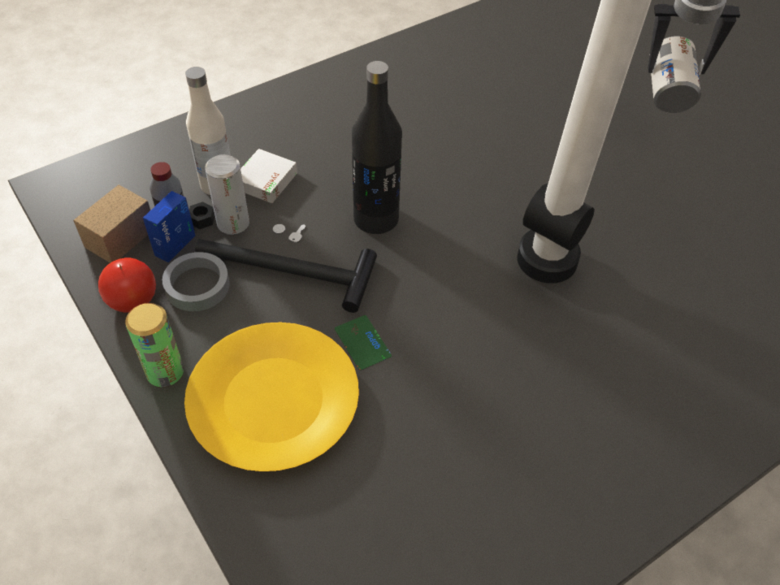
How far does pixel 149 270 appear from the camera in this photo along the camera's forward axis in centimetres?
121.6

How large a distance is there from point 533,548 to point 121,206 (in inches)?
31.51

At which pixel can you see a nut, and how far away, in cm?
[202,219], 133.2 cm

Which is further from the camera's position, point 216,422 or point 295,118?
point 295,118

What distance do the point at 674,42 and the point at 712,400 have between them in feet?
1.98

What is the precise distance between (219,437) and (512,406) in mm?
406

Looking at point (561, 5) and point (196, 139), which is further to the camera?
point (561, 5)

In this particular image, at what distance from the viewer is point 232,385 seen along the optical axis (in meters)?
1.15

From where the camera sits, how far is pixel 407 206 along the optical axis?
4.548 ft

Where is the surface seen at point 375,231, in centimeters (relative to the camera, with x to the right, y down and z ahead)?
(-2.3, -10.1, 134.0)

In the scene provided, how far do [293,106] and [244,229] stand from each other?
1.083 ft

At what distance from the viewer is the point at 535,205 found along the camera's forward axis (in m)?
1.21

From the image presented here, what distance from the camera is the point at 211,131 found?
1288mm

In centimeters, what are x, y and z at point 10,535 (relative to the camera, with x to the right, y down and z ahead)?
(-76.3, 48.9, 163.6)

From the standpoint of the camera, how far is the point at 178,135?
1489mm

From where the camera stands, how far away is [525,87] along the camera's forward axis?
5.234 feet

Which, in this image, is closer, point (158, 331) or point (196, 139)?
point (158, 331)

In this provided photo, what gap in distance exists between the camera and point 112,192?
4.277 ft

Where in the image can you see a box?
[169, 226]
